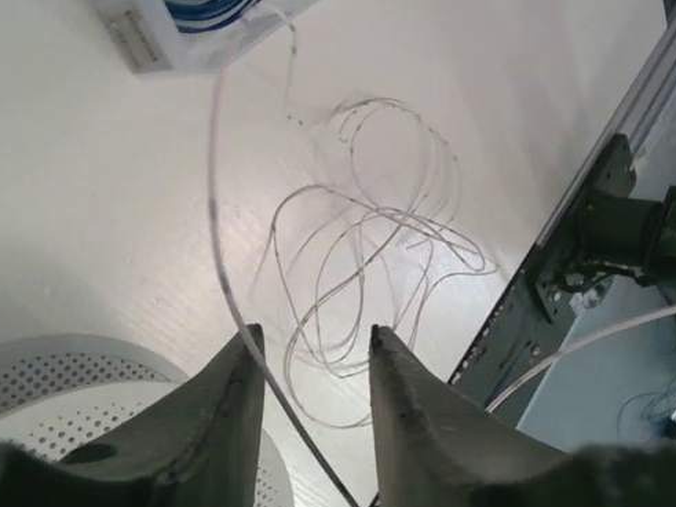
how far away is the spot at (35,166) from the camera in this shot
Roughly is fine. 10in
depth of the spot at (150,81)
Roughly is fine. 11in
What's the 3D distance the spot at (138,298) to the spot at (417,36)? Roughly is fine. 10in
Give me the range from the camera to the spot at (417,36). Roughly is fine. 15in
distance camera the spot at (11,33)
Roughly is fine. 9in
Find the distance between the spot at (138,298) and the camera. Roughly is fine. 11in
